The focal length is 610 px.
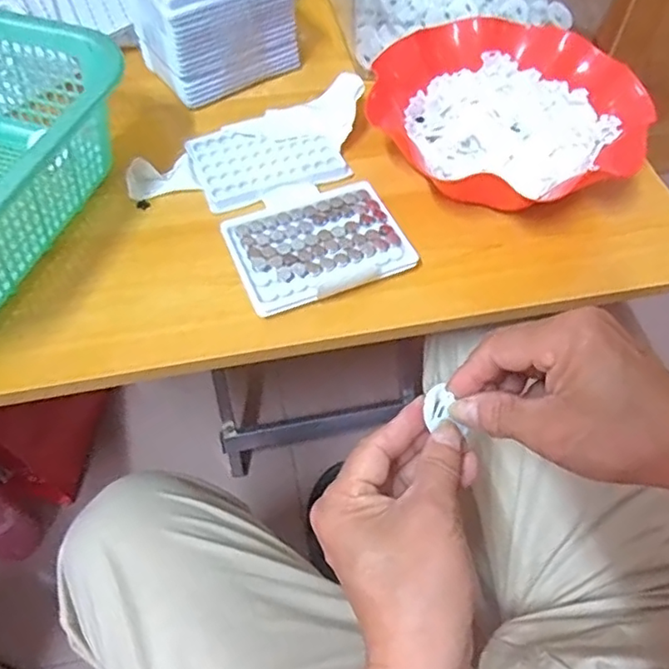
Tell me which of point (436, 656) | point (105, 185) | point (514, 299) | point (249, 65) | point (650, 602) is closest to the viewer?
point (436, 656)

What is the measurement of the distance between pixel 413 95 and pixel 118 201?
0.920ft

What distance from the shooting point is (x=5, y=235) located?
1.378 feet

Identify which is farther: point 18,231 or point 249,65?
point 249,65

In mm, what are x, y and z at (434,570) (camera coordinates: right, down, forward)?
(45, 106, 275)

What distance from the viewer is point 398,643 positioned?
26.4 centimetres

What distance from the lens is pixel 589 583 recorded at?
17.02 inches

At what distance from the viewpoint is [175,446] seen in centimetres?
96.8

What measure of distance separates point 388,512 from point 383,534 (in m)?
0.01

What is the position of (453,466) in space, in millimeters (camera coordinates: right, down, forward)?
(62, 69, 317)

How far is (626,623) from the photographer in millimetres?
385

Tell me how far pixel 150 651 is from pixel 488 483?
0.29m

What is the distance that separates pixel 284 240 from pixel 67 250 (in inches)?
6.92

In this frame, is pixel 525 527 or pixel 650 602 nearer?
pixel 650 602

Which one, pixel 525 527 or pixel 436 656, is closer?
pixel 436 656

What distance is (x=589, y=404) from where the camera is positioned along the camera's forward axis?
0.28 m

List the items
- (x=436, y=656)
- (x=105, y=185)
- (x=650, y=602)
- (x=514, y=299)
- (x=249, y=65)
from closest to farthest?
(x=436, y=656) → (x=650, y=602) → (x=514, y=299) → (x=105, y=185) → (x=249, y=65)

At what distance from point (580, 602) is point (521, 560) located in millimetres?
63

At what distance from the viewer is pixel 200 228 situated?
50.3 cm

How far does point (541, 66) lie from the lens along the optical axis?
58.8 cm

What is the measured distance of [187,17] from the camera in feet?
1.74

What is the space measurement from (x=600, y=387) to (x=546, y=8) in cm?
55.3

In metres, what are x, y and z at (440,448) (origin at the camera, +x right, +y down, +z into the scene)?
(0.056, 0.060, 0.324)
